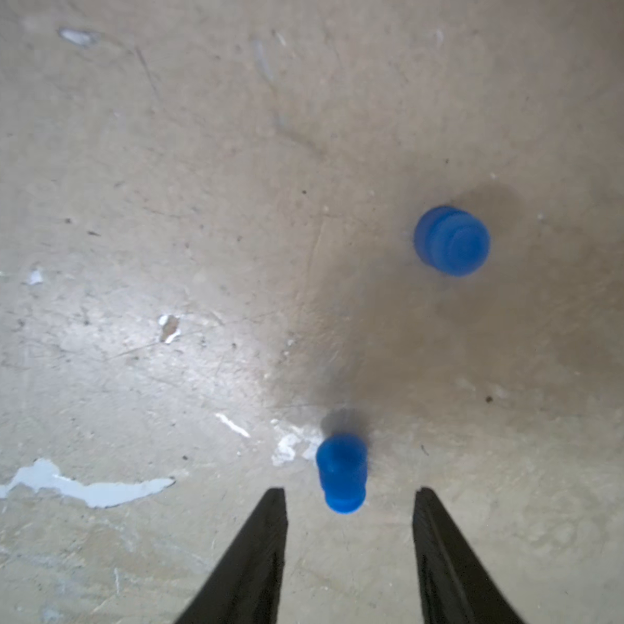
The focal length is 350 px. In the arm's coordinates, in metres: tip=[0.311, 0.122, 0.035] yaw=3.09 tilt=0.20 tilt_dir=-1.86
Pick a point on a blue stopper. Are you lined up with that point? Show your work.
Blue stopper: at (341, 456)
Going straight down, the gripper lands at: (348, 472)
Gap right in the picture ≈ -0.002 m
Gap up in the picture ≈ 0.002 m
Picture right, in the arm's axes = (cos(yaw), sin(yaw)) = (cos(3.09), sin(3.09)) = (-0.999, 0.052)
Picture up, in the arm's axes = (-sin(yaw), cos(yaw)) = (-0.052, -0.999)
Move = gap right · picture right + gap up · picture up = -0.002 · (-0.999, 0.052) + 0.002 · (-0.052, -0.999) = (0.002, -0.002) m
Goal = tip + move = (0.311, 0.122) + (0.002, -0.002) = (0.313, 0.120) m
Length of the move = √(0.002² + (-0.002)²) = 0.003 m
Lined up (within 0.02 m)? 0.003 < 0.02, so yes
